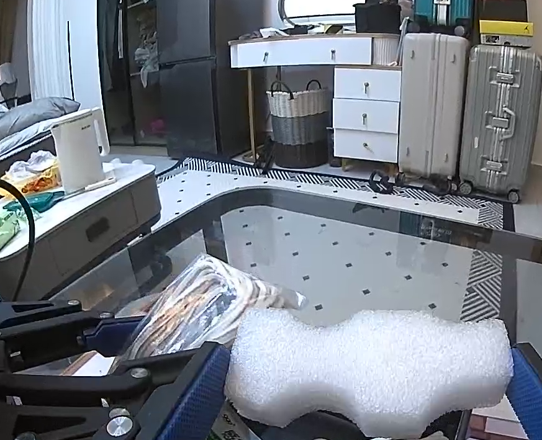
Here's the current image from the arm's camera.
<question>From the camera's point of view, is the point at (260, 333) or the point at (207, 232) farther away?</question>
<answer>The point at (207, 232)</answer>
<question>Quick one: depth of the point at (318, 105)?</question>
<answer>80.3 inches</answer>
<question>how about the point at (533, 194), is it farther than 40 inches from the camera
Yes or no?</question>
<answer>Yes</answer>
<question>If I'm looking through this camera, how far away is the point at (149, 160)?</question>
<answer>102.8 inches</answer>
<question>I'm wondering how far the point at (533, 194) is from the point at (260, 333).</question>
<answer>79.4 inches</answer>
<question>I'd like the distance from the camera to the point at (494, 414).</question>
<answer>8.2 inches</answer>
